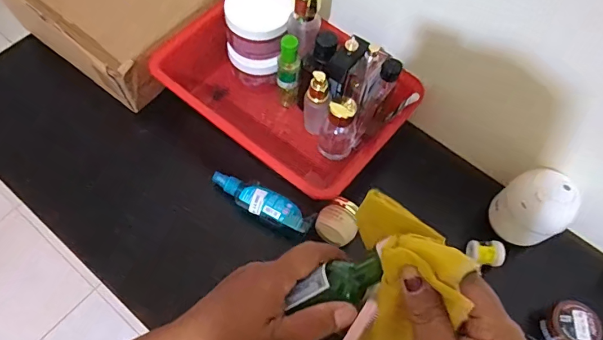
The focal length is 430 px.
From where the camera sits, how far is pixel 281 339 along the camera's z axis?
272 millimetres

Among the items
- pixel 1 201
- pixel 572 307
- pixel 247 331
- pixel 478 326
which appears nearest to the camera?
pixel 478 326

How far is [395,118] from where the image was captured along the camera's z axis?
54.9cm

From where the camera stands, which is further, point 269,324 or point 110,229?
point 110,229

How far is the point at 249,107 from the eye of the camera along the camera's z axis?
0.640m

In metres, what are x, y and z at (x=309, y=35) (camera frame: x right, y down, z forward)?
(0.010, -0.175, 0.576)

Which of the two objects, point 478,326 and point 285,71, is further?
point 285,71

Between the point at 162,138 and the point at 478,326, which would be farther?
the point at 162,138

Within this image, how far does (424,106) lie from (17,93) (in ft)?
1.971

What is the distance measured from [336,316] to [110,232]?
47.4cm

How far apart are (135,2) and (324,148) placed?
0.359 meters

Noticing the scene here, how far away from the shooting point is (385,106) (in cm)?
57.6

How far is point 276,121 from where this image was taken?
0.643 meters

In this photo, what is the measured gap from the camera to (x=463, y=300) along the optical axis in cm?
22.9

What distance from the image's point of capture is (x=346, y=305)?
0.281 m

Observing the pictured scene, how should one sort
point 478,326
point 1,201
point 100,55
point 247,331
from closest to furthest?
point 478,326 → point 247,331 → point 100,55 → point 1,201

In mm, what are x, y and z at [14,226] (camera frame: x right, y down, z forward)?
(-953, 187, 1377)

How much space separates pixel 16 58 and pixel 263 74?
0.382 m

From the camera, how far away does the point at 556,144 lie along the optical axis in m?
0.547

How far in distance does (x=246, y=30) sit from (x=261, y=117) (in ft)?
0.400

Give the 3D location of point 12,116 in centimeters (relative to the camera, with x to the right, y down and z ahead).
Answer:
(-42.7, -7.9, 62.0)

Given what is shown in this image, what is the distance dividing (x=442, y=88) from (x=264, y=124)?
25.0 centimetres

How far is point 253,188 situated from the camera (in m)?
0.547
